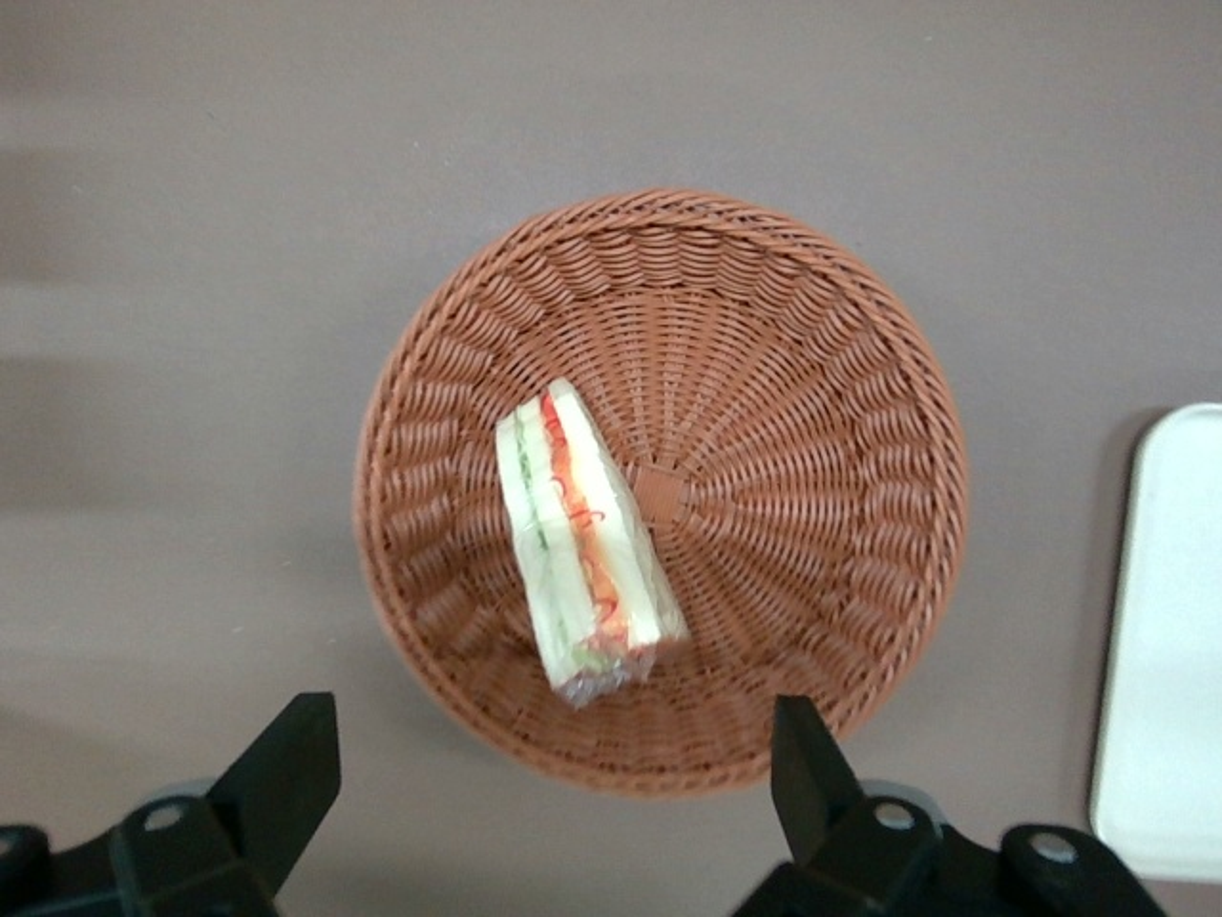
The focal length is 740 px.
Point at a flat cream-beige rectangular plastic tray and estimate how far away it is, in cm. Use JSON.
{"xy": [1165, 640], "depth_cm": 41.1}
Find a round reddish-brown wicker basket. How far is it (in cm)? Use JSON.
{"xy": [802, 344], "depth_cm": 38.9}
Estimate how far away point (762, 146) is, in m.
0.391
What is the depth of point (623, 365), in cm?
38.5
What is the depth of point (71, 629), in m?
0.416
